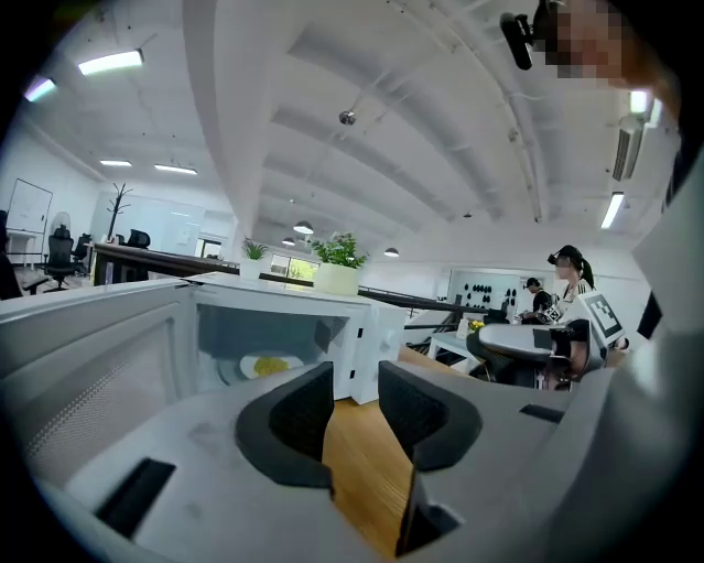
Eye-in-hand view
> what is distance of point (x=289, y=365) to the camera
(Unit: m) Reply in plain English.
Roughly 0.38 m from the viewpoint.
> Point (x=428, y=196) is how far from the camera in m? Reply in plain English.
3.70 m, roughly.
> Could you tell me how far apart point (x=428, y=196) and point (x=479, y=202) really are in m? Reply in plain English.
My estimate is 1.25 m.
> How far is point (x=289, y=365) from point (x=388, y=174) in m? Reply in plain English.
The distance is about 3.95 m.
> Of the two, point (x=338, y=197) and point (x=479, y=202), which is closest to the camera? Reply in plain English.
Point (x=479, y=202) is in front.
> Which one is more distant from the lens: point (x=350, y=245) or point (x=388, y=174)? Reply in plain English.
Farther: point (x=388, y=174)
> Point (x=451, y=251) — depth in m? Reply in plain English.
Close to 4.64 m.
